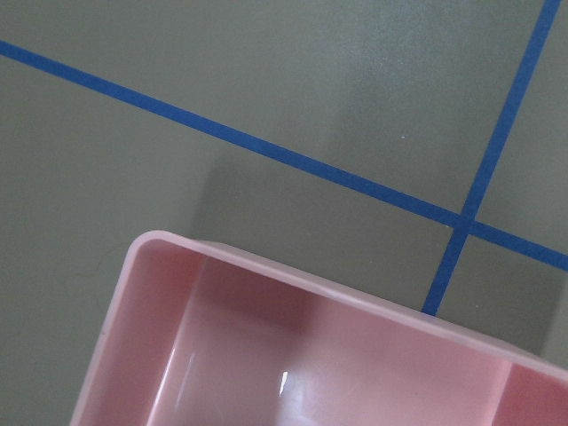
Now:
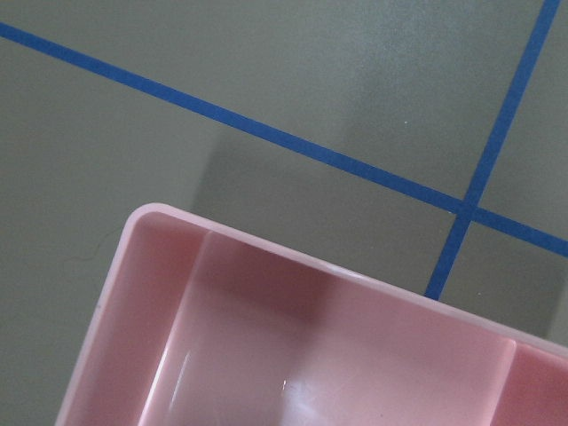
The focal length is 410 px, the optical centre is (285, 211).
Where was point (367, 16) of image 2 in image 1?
[364, 31]
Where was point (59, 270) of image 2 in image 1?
[60, 286]
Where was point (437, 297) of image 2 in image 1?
[435, 311]
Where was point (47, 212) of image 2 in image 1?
[48, 229]
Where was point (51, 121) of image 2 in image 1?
[50, 138]
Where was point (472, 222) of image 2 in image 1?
[469, 235]
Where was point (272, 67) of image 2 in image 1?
[270, 83]
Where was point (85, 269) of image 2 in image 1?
[87, 285]
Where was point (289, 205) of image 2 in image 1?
[288, 220]
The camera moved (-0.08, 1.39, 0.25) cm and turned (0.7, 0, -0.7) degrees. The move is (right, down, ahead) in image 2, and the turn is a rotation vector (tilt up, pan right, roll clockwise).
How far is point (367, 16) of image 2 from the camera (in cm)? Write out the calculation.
In image 1: (364, 31)
Lens distortion: small
With the camera's turn undone = (364, 31) rotated by (-0.7, 0, 0.7) degrees = (366, 38)
Parallax in y = 38 - 16 = 22 px
Pixels from centre = 38 - 211 = -173 px
Depth = (focal length · move down - pixels from centre · move ahead) / parallax = (410 · 1.39 - (-173) · 0.25) / 22 = (569.9 - (-43.25)) / 22 = 613.15 / 22 = 27.9 cm
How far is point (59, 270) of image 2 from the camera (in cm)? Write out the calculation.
In image 1: (60, 286)
Lens distortion: small
With the camera's turn undone = (60, 286) rotated by (-0.7, 0, 0.7) degrees = (59, 288)
Parallax in y = 288 - 270 = 18 px
Pixels from centre = 288 - 211 = 77 px
Depth = (focal length · move down - pixels from centre · move ahead) / parallax = (410 · 1.39 - 77 · 0.25) / 18 = (569.9 - 19.25) / 18 = 550.65 / 18 = 30.6 cm
